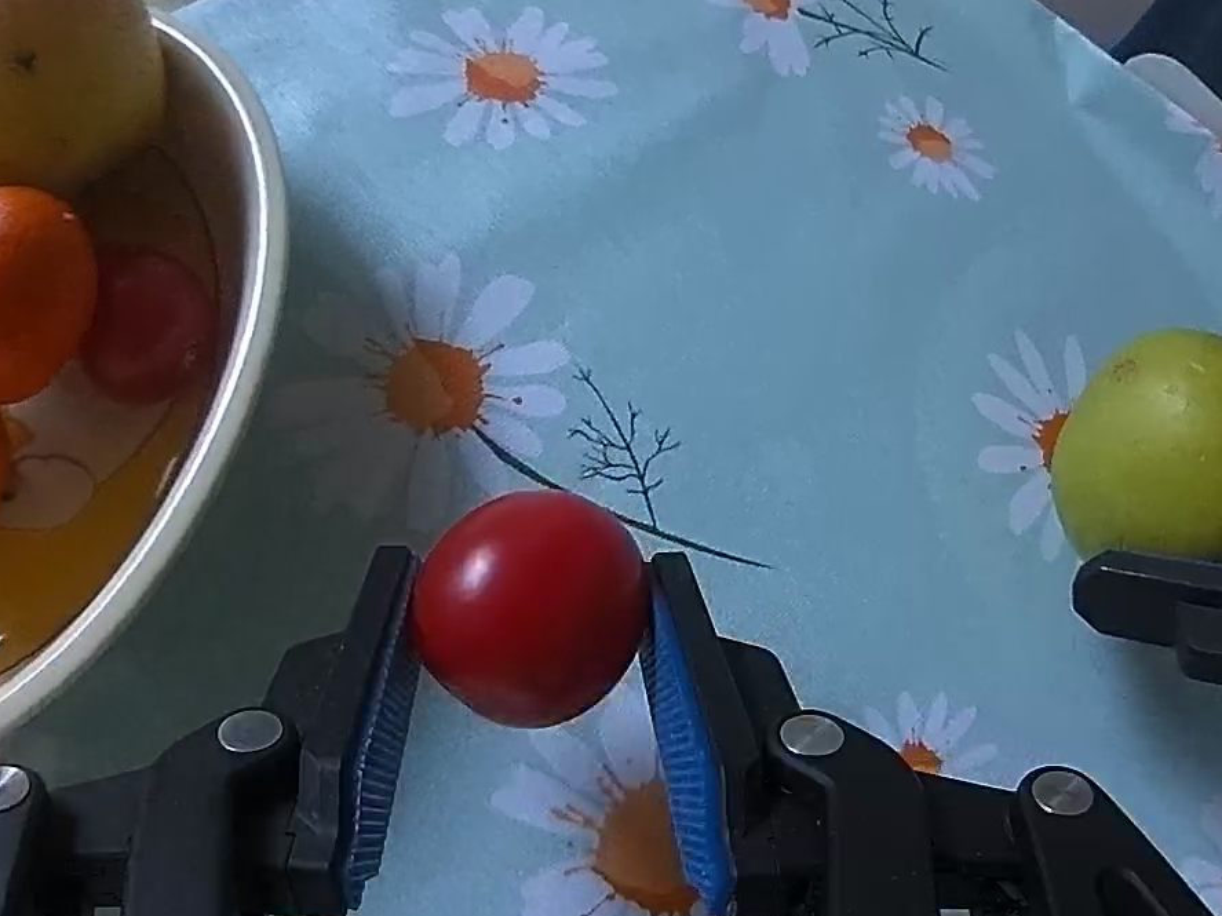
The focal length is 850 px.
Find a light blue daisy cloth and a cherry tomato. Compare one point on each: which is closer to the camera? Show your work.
Light blue daisy cloth: at (703, 201), depth ≈ 20.6 cm
Cherry tomato: at (526, 612), depth ≈ 10.1 cm
Depths: 10.1 < 20.6
Closer: cherry tomato
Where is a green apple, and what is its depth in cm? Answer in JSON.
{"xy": [1177, 451], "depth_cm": 10.9}
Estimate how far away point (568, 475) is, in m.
0.168
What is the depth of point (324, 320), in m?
0.181
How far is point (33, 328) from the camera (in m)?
0.123
